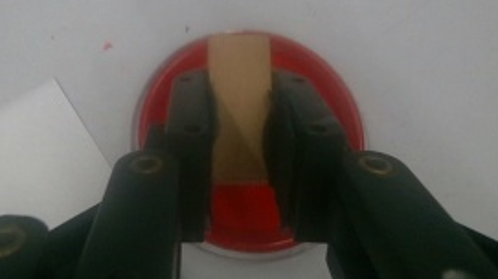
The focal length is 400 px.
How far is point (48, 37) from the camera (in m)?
0.159
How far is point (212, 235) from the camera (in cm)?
12.2
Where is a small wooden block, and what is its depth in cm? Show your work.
Location: (239, 52)
Endpoints: (239, 35), (239, 182)
Size in pixels = 182 − 35 = 147 px
Actual size ≈ 3.5 cm
Depth = focal length × actual size ÷ size in pixels = 400 × 3.5 ÷ 147 = 9.5 cm
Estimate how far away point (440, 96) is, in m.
0.158
